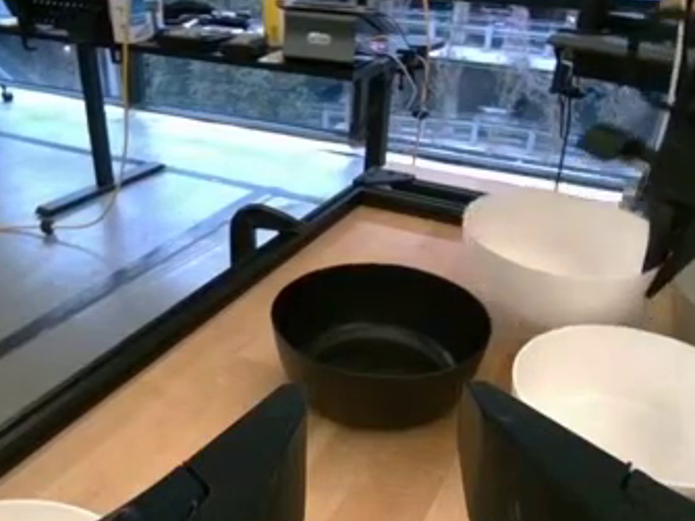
L/R offset to the white bowl at pixel (666, 407) from the tips?
A) 22.2 centimeters left
B) 22.2 centimeters right
B
Tell me the gap between the fingertips and the black bowl at pixel (382, 331).
A) 27.3 centimeters
B) 45.0 centimeters
B
Tell me whether the jaws would still fall short of the white bowl at pixel (666, 407) once pushed 70 centimeters along their axis.
A) Yes
B) No
B
